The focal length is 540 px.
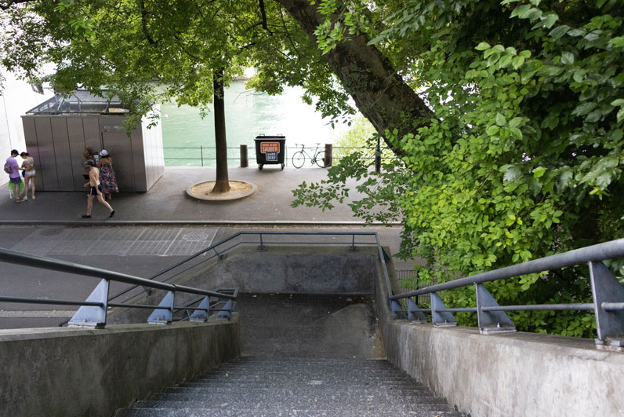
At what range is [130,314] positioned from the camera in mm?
9389

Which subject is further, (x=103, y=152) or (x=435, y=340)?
(x=103, y=152)

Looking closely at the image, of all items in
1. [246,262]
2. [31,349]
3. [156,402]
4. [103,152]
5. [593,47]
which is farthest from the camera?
[103,152]

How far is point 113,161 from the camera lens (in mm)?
15437

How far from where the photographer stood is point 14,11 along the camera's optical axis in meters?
11.2

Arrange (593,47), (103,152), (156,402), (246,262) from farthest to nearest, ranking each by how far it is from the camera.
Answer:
(103,152), (246,262), (156,402), (593,47)

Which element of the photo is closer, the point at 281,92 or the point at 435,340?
the point at 435,340

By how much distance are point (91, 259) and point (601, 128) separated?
10444 millimetres

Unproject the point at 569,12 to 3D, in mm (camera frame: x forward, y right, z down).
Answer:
(3942, 1934, -1471)

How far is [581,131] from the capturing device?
3.71 metres

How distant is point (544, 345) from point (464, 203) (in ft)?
6.63

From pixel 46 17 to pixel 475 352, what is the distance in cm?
970

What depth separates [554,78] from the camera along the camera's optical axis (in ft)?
12.1

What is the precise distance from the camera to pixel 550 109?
4047 millimetres

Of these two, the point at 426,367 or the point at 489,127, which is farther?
the point at 426,367

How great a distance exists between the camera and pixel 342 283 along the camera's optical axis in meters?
10.6

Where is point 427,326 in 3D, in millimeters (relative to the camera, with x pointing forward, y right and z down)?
(5076, 1091, 1106)

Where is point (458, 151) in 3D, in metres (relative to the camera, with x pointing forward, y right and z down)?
(4.67, 1.28, -0.50)

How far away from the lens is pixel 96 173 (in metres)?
13.5

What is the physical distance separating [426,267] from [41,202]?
1264 cm

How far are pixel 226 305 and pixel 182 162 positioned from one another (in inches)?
751

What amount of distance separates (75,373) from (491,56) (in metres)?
3.40

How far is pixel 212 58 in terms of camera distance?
12086 mm
